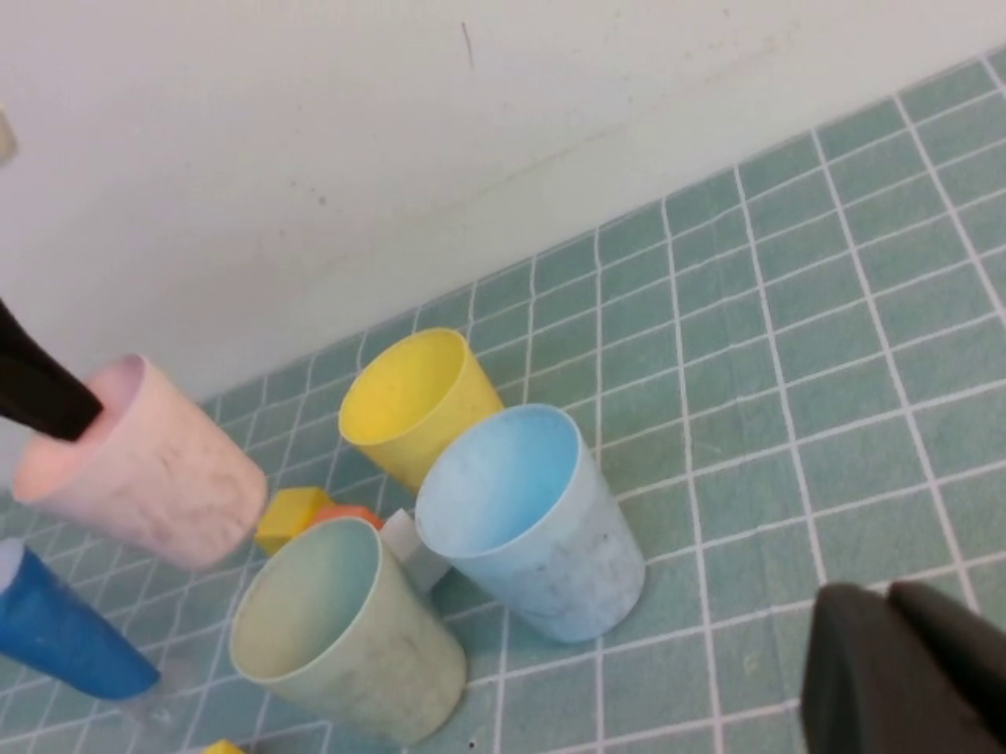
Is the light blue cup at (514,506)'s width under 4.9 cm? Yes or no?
No.

